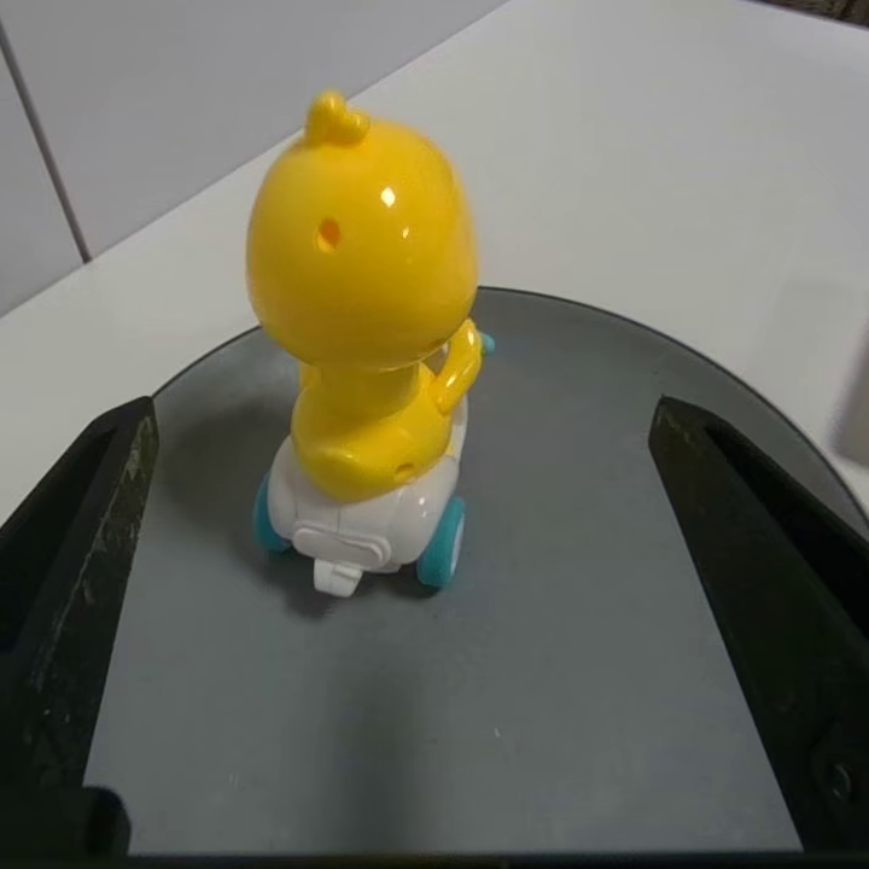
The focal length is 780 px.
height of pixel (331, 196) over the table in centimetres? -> 12.5
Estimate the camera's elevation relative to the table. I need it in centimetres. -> 21.7
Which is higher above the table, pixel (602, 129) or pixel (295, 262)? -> pixel (295, 262)
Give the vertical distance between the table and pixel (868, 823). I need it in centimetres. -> 13.4
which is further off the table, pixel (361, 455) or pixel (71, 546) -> pixel (71, 546)
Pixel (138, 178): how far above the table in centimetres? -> 2.6
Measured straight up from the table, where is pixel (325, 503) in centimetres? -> 4.3
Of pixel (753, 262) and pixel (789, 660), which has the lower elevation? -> pixel (753, 262)
